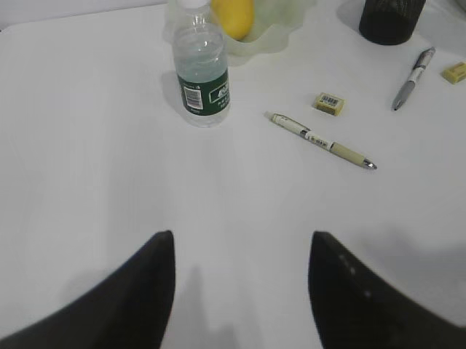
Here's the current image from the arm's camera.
Reading the picture as a north-up map, is the bottle at 199,50 further south than the yellow eraser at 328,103? Answer: No.
Suppose someone rolled the bottle at 199,50 directly at the yellow eraser. Would it head toward the right or left of the photo? Answer: Right.
If the yellow eraser slid sideways at a constant speed, which way, right or left, would get it out of the photo sooner? Answer: Right.
In image coordinates where y increases downward, which object has the smaller y value: the yellow eraser or the bottle at 199,50? Answer: The bottle.
